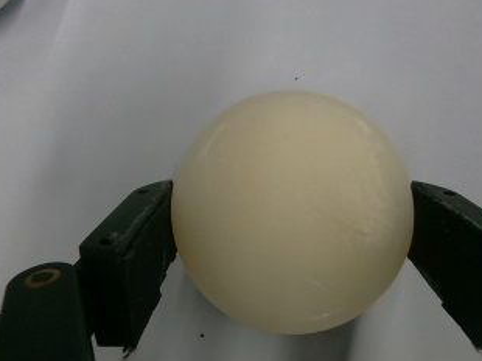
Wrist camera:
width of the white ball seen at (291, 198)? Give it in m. 0.056 m
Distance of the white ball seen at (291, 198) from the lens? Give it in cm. 7.6 cm
